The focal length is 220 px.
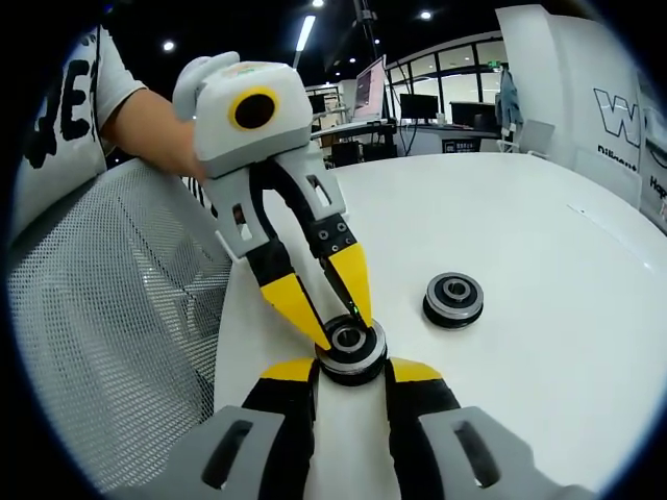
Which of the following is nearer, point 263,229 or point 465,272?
point 263,229

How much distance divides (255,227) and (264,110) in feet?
0.224

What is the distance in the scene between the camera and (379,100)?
58.1cm

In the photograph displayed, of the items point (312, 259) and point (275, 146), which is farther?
point (312, 259)

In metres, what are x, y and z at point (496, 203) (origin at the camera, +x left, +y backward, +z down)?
(-0.242, -0.279, -0.082)

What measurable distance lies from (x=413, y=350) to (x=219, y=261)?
0.242 metres

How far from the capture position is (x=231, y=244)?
0.384 feet

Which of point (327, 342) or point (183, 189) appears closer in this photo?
point (327, 342)

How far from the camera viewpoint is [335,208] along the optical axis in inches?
5.24

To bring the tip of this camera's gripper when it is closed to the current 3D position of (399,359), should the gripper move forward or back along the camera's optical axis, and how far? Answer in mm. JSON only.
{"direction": "back", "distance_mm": 20}

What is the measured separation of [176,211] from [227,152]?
0.164 metres

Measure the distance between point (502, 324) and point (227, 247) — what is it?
191mm

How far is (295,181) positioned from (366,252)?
0.114 metres

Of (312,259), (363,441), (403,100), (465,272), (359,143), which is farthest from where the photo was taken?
(359,143)

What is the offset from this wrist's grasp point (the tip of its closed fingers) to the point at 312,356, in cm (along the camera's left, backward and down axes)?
(2.4, -0.9, 0.5)

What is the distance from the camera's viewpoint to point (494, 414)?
0.076 m

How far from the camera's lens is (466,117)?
2285 mm

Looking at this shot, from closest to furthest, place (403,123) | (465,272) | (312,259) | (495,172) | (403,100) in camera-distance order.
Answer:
1. (465,272)
2. (312,259)
3. (495,172)
4. (403,100)
5. (403,123)

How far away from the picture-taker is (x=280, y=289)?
0.112 metres

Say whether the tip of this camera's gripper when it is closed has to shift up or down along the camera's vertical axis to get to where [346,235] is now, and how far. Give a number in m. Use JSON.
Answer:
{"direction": "up", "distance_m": 0.073}

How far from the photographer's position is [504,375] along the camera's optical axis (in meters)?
0.092

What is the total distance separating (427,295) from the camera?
0.142 meters

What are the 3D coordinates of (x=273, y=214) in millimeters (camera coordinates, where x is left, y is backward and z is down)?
(119, -361, -71)

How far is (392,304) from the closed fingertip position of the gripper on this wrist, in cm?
5.5

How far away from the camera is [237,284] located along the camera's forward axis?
0.693 feet

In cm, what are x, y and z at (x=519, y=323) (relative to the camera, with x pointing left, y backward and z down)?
(-13.0, -11.8, 5.0)

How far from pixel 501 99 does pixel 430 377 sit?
255.3 centimetres
